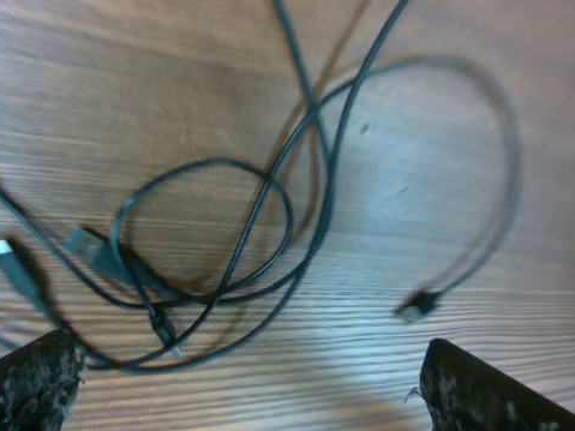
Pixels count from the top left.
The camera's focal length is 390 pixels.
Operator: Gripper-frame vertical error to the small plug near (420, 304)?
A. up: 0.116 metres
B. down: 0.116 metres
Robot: B. down: 0.116 metres
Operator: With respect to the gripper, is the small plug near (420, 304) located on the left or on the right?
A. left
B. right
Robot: B. right
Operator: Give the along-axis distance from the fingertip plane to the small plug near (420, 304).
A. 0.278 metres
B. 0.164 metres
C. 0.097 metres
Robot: B. 0.164 metres
